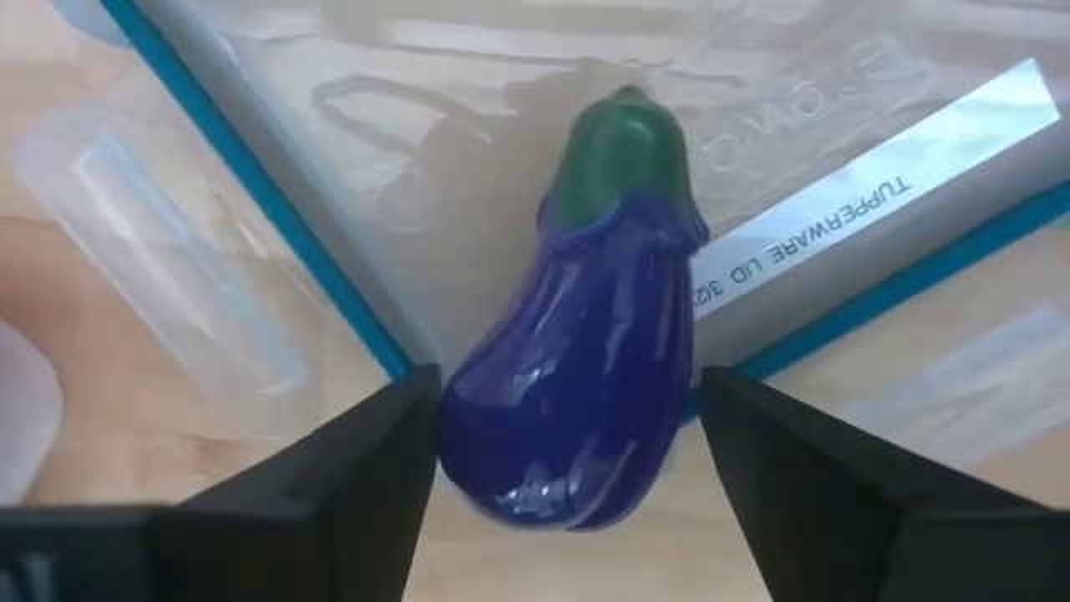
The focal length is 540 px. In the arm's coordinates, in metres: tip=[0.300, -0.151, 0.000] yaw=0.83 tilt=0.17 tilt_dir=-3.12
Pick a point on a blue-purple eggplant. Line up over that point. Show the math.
Blue-purple eggplant: pixel (577, 385)
Where the gripper would land: (585, 389)
Gap right in the image ≈ -0.001 m
Gap up in the image ≈ 0.010 m
Image right, in the arm's axes = (cos(yaw), sin(yaw)) = (cos(0.83), sin(0.83)) = (0.675, 0.738)
Image up, in the arm's axes = (-sin(yaw), cos(yaw)) = (-0.738, 0.675)
Move = gap right × image right + gap up × image up = -0.001 × (0.675, 0.738) + 0.010 × (-0.738, 0.675) = (-0.008, 0.006) m
New position = tip + move = (0.300, -0.151) + (-0.008, 0.006) = (0.292, -0.145) m
Distance to move = √((-0.008)² + 0.006²) = 0.010 m
Already lined up (within 0.02 m)? 0.010 < 0.02, so yes
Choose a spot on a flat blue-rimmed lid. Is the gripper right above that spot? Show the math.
Flat blue-rimmed lid: pixel (870, 151)
Where the gripper would land: (585, 389)
Gap right in the image ≈ 0.051 m
Gap up in the image ≈ 0.047 m
Image right, in the arm's axes = (cos(yaw), sin(yaw)) = (cos(0.83), sin(0.83)) = (0.675, 0.738)
Image up, in the arm's axes = (-sin(yaw), cos(yaw)) = (-0.738, 0.675)
Move = gap right × image right + gap up × image up = 0.051 × (0.675, 0.738) + 0.047 × (-0.738, 0.675) = (0.000, 0.069) m
New position = tip + move = (0.300, -0.151) + (0.000, 0.069) = (0.300, -0.082) m
Distance to move = √(0.000² + 0.069²) = 0.069 m
Lined up (within 0.02 m)? 0.069 ≥ 0.02, so no
